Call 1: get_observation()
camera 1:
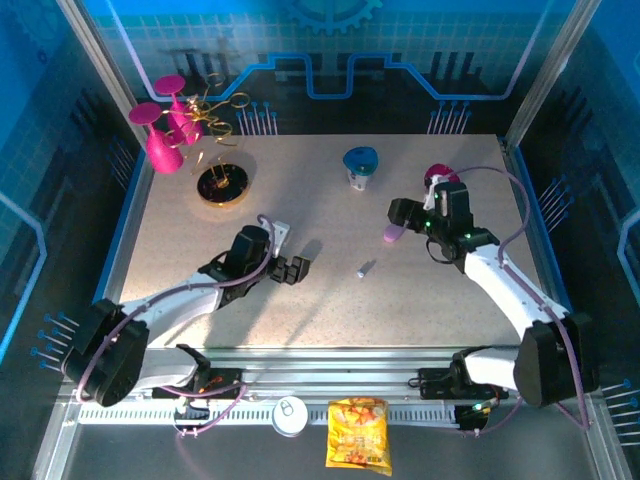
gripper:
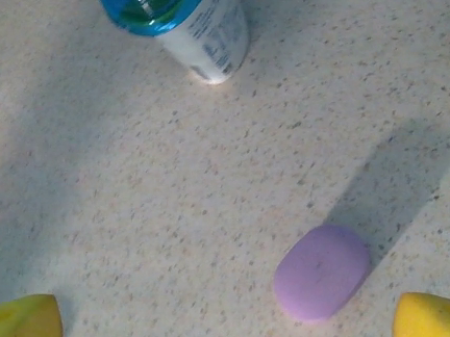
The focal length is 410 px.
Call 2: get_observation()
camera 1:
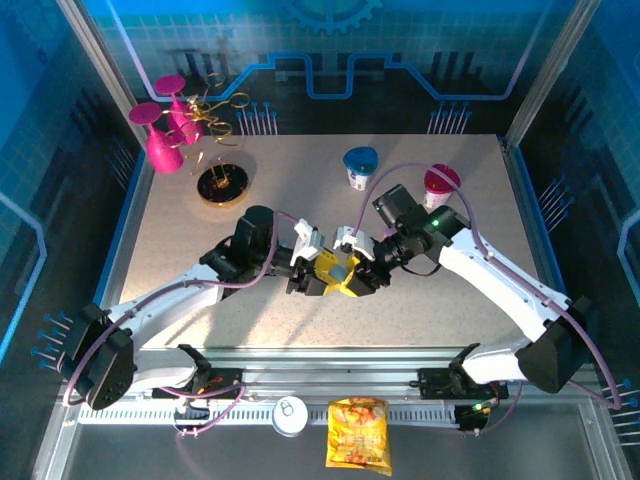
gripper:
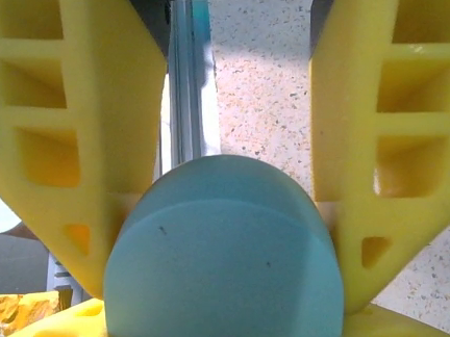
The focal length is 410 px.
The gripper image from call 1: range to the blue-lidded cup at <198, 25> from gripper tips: 217 mm
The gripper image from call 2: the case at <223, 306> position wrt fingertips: 1 mm to the left, 25 mm up, 22 mm back
